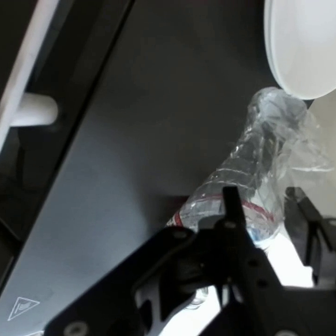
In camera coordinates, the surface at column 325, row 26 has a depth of 8 inches.
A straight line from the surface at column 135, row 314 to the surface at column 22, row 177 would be 4 inches long.
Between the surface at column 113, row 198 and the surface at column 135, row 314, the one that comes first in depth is the surface at column 135, row 314.
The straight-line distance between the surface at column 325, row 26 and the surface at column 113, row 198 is 7 inches.
